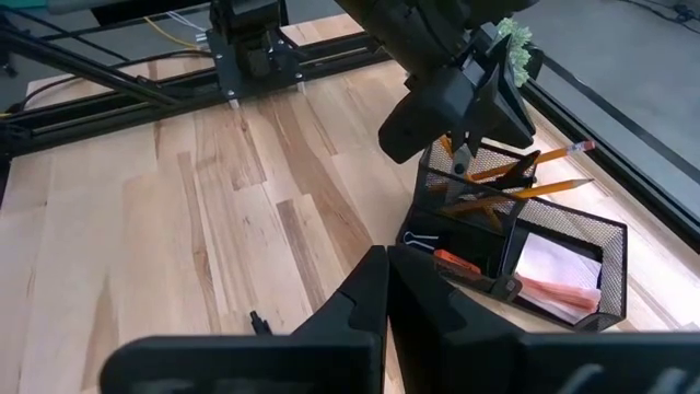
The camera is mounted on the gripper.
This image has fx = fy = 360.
(1) What's the range from the camera to the spot at x=218, y=224, in centimeters?
Solution: 41.1 centimetres
(2) What is the Euclidean distance between the spot at x=70, y=286 and the spot at x=218, y=224, in centimeters?
Solution: 15.8 centimetres
(3) Find the depth of the spot at x=70, y=286. In centimeters, please.
Solution: 36.7 centimetres
